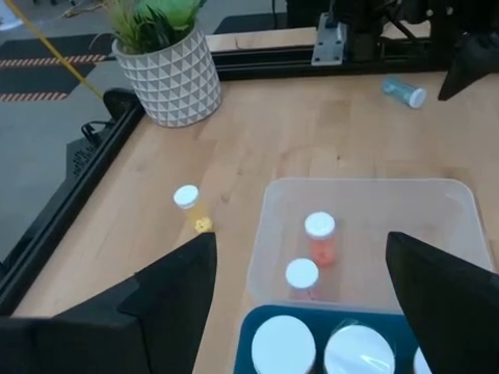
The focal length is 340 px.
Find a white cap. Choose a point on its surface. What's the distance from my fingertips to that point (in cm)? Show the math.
Where the fingertips would meet: pixel (304, 248), depth ~ 11.0 cm
White cap: pixel (283, 342), depth ~ 23.4 cm
Forward = object depth - fingertip depth = 23.4 - 11.0 = 12.4 cm
Right of the fingertips ~ -0.3 cm
Down from the fingertips ~ 8.7 cm
Total distance = sqrt(forward**2 + right**2 + down**2) = sqrt(12.4**2 + (-0.3)**2 + 8.7**2) = 15.2 cm
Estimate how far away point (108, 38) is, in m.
2.987
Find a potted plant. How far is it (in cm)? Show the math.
Location: (160, 46)
Opposite edges: (122, 69), (207, 48)
Apparent span = sqrt((207 - 122)**2 + (69 - 48)**2) = 88 px
Physical span ~ 12.2 cm
Distance = focal length * physical span / apparent span = 340 * 12.2 / 88 = 47.1 cm
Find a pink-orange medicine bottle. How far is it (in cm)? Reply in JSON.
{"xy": [319, 221], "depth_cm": 29.8}
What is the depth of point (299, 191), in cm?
33.8
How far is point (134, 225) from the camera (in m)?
0.416
